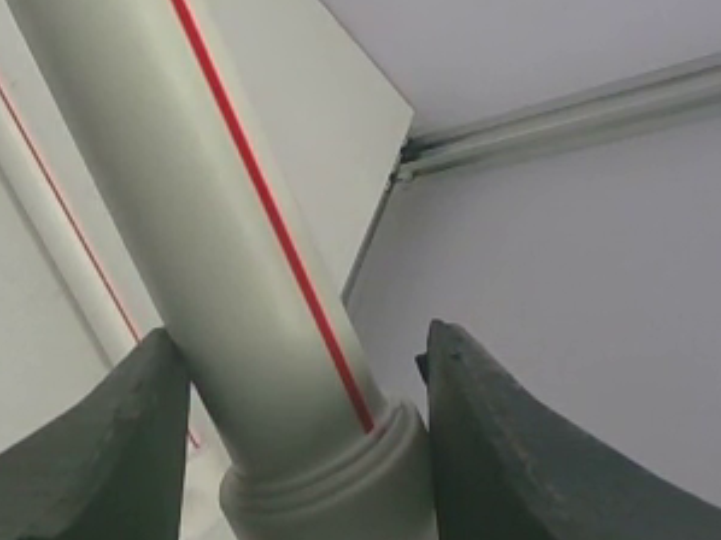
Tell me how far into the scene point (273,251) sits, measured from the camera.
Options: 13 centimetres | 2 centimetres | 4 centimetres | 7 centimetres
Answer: 13 centimetres
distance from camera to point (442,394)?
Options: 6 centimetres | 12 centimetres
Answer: 12 centimetres
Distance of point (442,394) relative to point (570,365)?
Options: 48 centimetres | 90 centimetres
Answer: 48 centimetres
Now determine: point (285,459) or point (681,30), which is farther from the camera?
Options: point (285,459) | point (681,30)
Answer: point (681,30)
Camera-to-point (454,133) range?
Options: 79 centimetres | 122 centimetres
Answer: 79 centimetres
